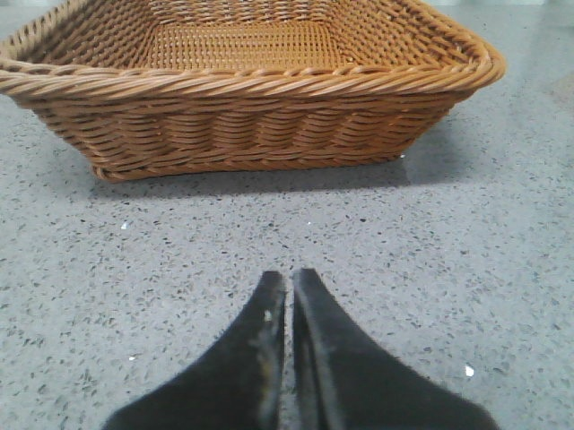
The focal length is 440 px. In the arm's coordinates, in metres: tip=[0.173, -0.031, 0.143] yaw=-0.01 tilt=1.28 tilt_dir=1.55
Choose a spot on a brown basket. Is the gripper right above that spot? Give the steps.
Brown basket: pixel (160, 87)
Where the gripper would land: (278, 401)
Error right in the image ≈ -0.052 m
Error up in the image ≈ 0.096 m
Image right, in the arm's axes = (cos(yaw), sin(yaw)) = (cos(-0.01), sin(-0.01)) = (1.000, -0.010)
Image up, in the arm's axes = (-sin(yaw), cos(yaw)) = (0.010, 1.000)
Move = error right × image right + error up × image up = -0.052 × (1.000, -0.010) + 0.096 × (0.010, 1.000) = (-0.051, 0.097) m
Goal = tip + move = (0.173, -0.031) + (-0.051, 0.097) = (0.122, 0.066) m
Length of the move = √((-0.051)² + 0.097²) = 0.110 m
Lined up (within 0.02 m)? 0.110 ≥ 0.02, so no
